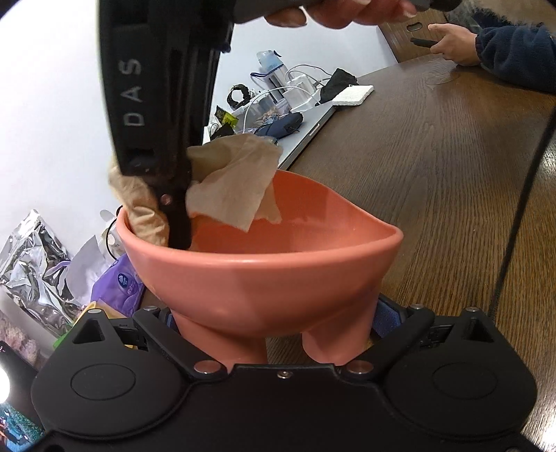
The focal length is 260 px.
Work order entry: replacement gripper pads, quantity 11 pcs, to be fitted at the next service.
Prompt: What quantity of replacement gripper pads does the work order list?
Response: 11 pcs

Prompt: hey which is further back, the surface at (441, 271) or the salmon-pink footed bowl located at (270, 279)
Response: The surface at (441, 271).

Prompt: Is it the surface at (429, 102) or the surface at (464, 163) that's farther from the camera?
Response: The surface at (429, 102).

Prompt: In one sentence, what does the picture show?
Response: It shows a wrist or gripper camera's view of a black gripper part reaching into a salmon-pink bowl on a wood-grain table, with clutter in the background.

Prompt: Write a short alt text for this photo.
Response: A black gripper reaches into a salmon-pink bowl on a brown wood-grain table, with a crumpled tan piece of material at its tip.

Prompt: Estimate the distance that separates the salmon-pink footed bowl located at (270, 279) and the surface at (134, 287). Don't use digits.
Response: Forty-two centimetres.

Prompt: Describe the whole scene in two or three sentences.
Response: A salmon-pink bowl sits on a brown wood-grain table, with a black gripper part reaching into it beside a crumpled tan piece of material. Assorted items, including something shiny and silvery and something purple, are spread out on the left and in the background. Part of a person's hand and dark sleeve shows at the upper right.

